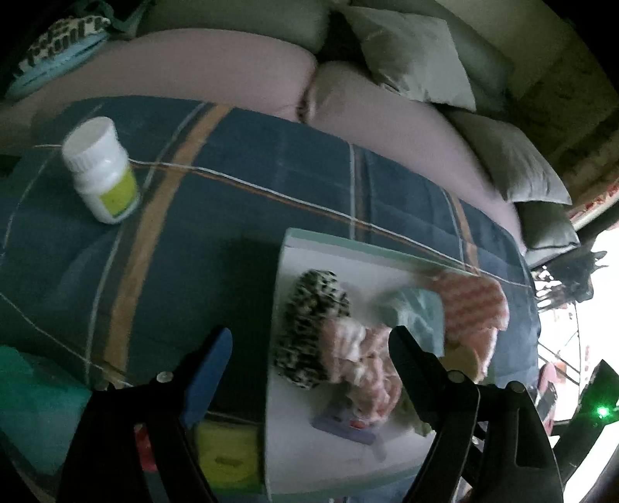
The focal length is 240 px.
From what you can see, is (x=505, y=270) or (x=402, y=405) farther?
(x=505, y=270)

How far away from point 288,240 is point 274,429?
16.0 cm

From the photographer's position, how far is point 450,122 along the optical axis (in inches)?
21.89

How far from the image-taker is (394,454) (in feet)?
0.569

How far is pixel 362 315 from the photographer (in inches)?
8.54

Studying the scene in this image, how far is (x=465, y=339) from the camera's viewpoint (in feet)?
0.703

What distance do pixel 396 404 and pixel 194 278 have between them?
22.1 cm

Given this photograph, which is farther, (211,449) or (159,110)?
(159,110)

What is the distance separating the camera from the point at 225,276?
19.1cm

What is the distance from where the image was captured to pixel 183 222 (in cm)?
19.4

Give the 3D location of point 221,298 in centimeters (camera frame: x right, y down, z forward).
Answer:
(-7.1, 2.7, 18.4)

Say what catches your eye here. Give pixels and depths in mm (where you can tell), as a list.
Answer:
- white pill bottle [103,170]
- leopard scrunchie [309,309]: 169 mm

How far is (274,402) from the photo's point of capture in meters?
0.165

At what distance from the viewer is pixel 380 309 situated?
0.225 m

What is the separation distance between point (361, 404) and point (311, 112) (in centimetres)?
44.1

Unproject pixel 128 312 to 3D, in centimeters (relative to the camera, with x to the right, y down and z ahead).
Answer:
(-14.8, 3.8, 15.1)

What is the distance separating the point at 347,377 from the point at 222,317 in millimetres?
106

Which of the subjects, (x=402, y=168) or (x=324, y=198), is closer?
(x=324, y=198)
